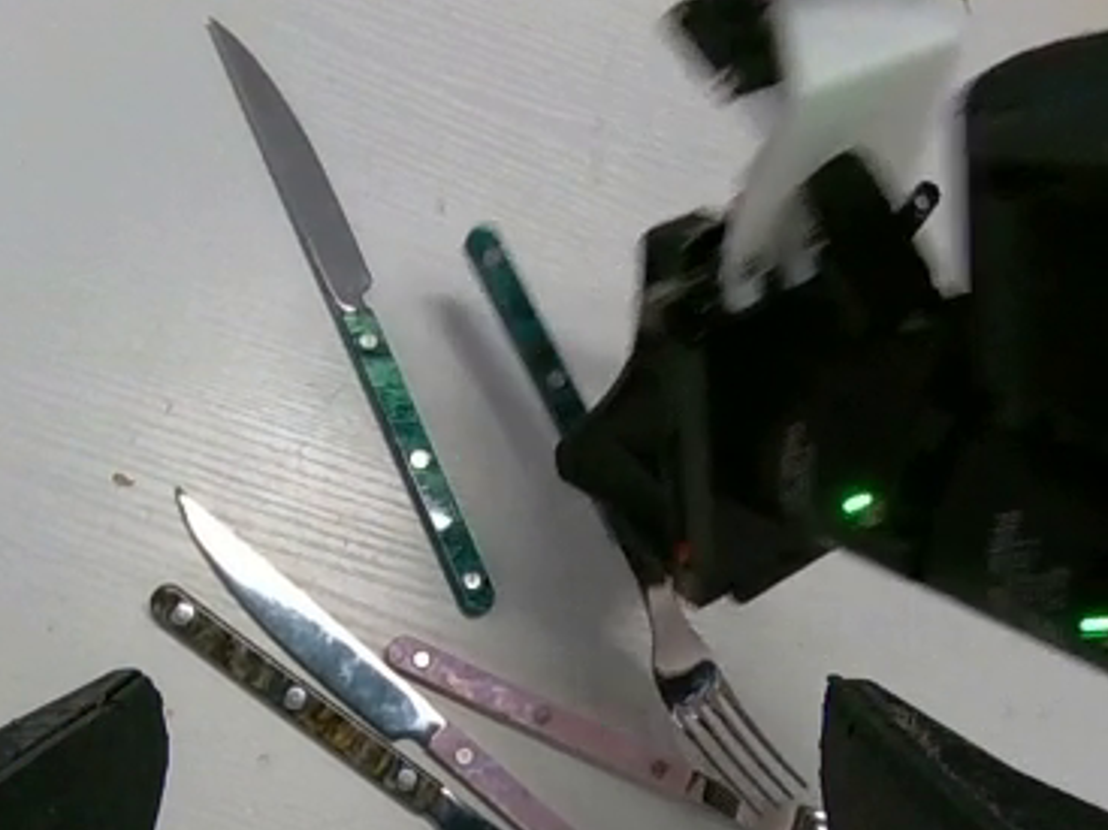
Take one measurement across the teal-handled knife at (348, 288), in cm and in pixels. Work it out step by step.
Physical size: about 22.5 cm
Opposite edges: (244, 47), (488, 612)
Size in pixels = sqrt((488 - 244)^2 + (612 - 47)^2) = 615 px
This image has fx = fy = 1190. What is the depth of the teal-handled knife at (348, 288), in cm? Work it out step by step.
Distance from the camera = focal length * physical size / size in pixels = 1190 * 22.5 / 615 = 43.5 cm
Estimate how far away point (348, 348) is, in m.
0.420
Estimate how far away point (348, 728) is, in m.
0.397
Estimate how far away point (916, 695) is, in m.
0.455
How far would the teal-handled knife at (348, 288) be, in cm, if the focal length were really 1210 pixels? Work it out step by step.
Distance from the camera = focal length * physical size / size in pixels = 1210 * 22.5 / 615 = 44.3 cm
